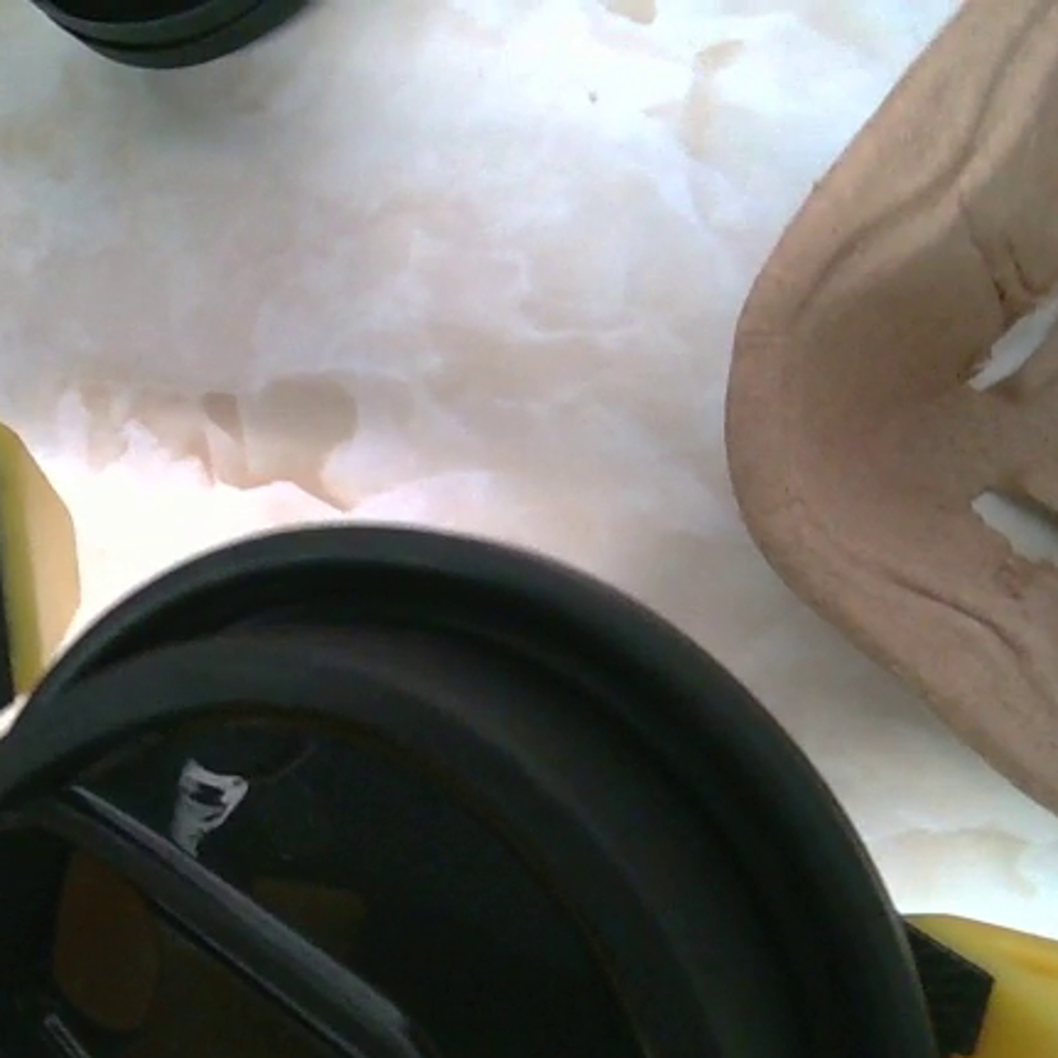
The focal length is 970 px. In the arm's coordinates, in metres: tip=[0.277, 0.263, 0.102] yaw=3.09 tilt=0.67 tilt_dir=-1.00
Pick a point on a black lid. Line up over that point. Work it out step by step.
Black lid: at (386, 857)
Going straight down, the gripper lands at: (417, 964)
Offset right in the picture ≈ 0.007 m, after correcting for the viewing angle (in raw pixels, the point is left of the landing spot)
Offset up in the picture ≈ 0.014 m
Picture right, in the arm's axes = (cos(yaw), sin(yaw)) = (cos(3.09), sin(3.09)) = (-0.999, 0.052)
Picture up, in the arm's axes = (-sin(yaw), cos(yaw)) = (-0.052, -0.999)
Move = offset right * picture right + offset up * picture up = 0.007 * (-0.999, 0.052) + 0.014 * (-0.052, -0.999) = (-0.008, -0.014) m
New position = tip + move = (0.277, 0.263) + (-0.008, -0.014) = (0.269, 0.249) m
Distance to move = sqrt((-0.008)^2 + (-0.014)^2) = 0.016 m
Lined up already (within 0.02 m)? 0.016 < 0.02, so yes
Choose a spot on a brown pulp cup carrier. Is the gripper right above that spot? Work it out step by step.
Brown pulp cup carrier: at (963, 398)
Going straight down, the gripper lands at: (417, 964)
Offset right in the picture ≈ 0.057 m
Offset up in the picture ≈ 0.072 m
Picture right, in the arm's axes = (cos(yaw), sin(yaw)) = (cos(3.09), sin(3.09)) = (-0.999, 0.052)
Picture up, in the arm's axes = (-sin(yaw), cos(yaw)) = (-0.052, -0.999)
Move = offset right * picture right + offset up * picture up = 0.057 * (-0.999, 0.052) + 0.072 * (-0.052, -0.999) = (-0.061, -0.069) m
New position = tip + move = (0.277, 0.263) + (-0.061, -0.069) = (0.216, 0.194) m
Distance to move = sqrt((-0.061)^2 + (-0.069)^2) = 0.092 m
Lined up (within 0.02 m)? 0.092 >= 0.02, so no
